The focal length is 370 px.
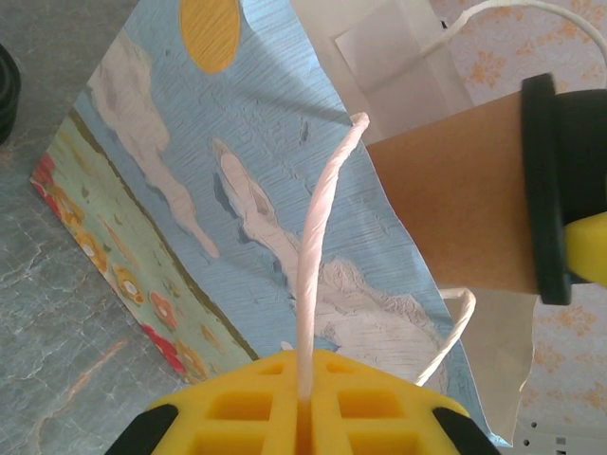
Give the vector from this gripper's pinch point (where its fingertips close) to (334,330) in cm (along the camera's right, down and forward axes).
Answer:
(1.3, 0.7, 6.0)

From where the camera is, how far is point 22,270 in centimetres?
26.8

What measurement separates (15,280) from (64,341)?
0.185ft

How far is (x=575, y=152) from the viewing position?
11.0 centimetres

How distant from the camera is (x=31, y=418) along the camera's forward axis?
254 millimetres

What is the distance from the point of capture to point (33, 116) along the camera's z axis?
294mm

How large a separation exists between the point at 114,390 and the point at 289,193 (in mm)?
251

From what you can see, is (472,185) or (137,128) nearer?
(472,185)

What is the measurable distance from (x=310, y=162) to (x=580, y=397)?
28.91 inches

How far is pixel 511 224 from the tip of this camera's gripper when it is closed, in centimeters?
7.9

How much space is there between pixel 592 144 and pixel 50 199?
1.043 feet

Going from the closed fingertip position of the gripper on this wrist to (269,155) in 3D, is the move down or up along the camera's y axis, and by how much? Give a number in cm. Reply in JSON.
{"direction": "up", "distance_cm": 6.0}

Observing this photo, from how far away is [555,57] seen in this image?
526 mm

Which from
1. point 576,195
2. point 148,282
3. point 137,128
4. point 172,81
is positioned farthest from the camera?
point 148,282

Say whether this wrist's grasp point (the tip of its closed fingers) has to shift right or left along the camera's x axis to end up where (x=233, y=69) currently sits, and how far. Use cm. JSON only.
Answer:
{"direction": "left", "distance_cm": 2.2}

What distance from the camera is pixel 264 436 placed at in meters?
0.06

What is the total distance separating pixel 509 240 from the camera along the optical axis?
11.9 centimetres

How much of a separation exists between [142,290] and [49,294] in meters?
0.07

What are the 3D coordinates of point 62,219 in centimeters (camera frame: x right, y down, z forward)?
(-18.2, -0.7, 28.4)

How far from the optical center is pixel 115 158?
194 millimetres

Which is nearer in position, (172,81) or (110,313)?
(172,81)

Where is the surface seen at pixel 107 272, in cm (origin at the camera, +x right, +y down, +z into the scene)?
(-15.0, 3.5, 29.1)

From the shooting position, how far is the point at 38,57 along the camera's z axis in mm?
305

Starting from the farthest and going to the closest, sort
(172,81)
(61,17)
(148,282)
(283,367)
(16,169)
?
(61,17) > (16,169) > (148,282) > (172,81) > (283,367)

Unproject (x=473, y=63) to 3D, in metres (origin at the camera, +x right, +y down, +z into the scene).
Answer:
(0.283, -0.267, 0.598)

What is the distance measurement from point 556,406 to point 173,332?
27.17 inches

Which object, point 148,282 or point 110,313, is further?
point 110,313
